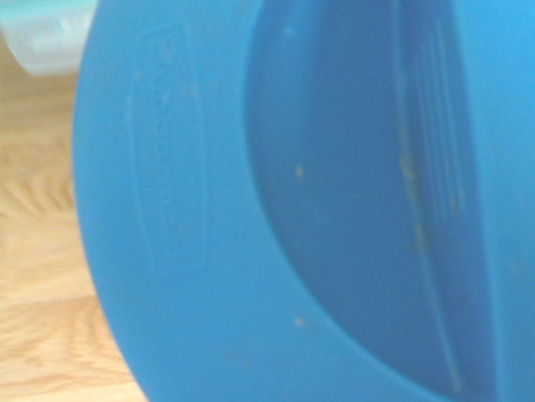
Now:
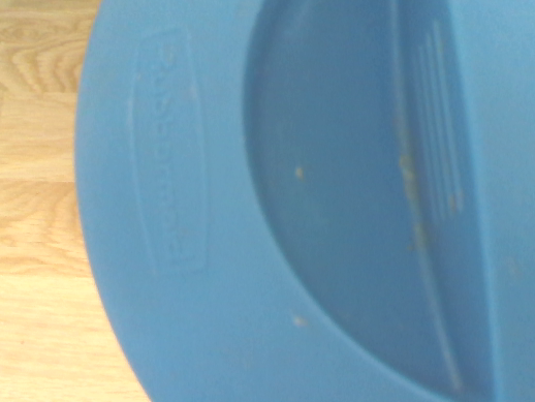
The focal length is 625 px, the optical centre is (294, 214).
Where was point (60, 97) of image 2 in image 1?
[60, 217]
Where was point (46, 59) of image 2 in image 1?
[40, 182]
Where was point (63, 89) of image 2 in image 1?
[61, 209]
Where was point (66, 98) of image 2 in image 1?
[66, 217]
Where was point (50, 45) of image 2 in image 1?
[40, 168]
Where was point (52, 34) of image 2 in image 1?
[40, 157]
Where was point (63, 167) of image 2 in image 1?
[74, 284]
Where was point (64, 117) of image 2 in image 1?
[66, 234]
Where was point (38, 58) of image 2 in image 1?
[32, 183]
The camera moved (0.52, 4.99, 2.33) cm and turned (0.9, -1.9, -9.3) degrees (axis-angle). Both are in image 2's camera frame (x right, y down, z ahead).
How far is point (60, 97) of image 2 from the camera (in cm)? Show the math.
Same point in image 1: (60, 217)
Lens distortion: small
With the camera's turn undone = (60, 217) rotated by (-0.9, 1.9, 9.3) degrees = (85, 191)
Parallax in y = 191 − 97 = 94 px
Pixels from centre = 191 − 214 = -23 px
Depth = (focal length × move down − pixels from centre × move ahead) ÷ parallax = (625 × 4.99 − (-23) × 2.33) ÷ 94 = (3118.75 − (-53.59)) ÷ 94 = 3172.34 ÷ 94 = 33.7 cm
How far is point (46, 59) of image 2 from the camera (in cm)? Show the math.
Same point in image 1: (40, 182)
Lens distortion: small
With the camera's turn undone = (40, 182) rotated by (-0.9, 1.9, 9.3) degrees = (72, 154)
Parallax in y = 154 − 59 = 95 px
Pixels from centre = 154 − 214 = -60 px
Depth = (focal length × move down − pixels from centre × move ahead) ÷ parallax = (625 × 4.99 − (-60) × 2.33) ÷ 95 = (3118.75 − (-139.8)) ÷ 95 = 3258.55 ÷ 95 = 34.3 cm
